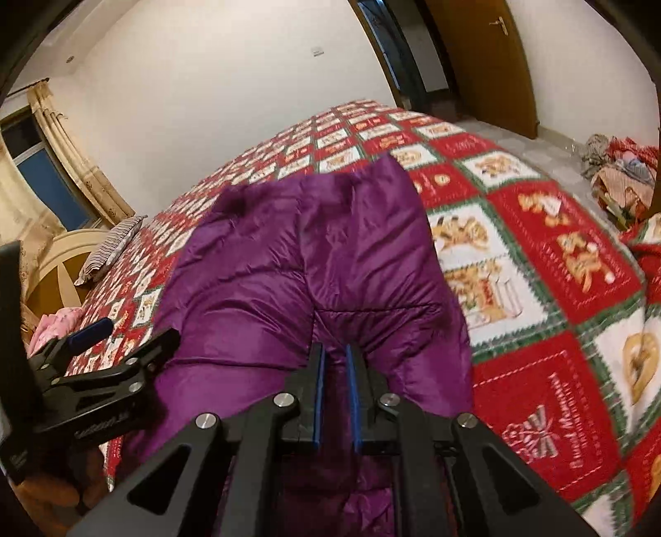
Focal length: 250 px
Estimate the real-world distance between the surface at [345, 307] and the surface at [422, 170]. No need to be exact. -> 23 cm.
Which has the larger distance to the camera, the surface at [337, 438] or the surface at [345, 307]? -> The surface at [345, 307].
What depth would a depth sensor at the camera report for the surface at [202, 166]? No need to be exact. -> 176 cm.
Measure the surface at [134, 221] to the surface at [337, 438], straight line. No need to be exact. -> 177 cm.
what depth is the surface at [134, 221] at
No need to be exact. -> 123 cm.
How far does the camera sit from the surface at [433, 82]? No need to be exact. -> 250 cm.
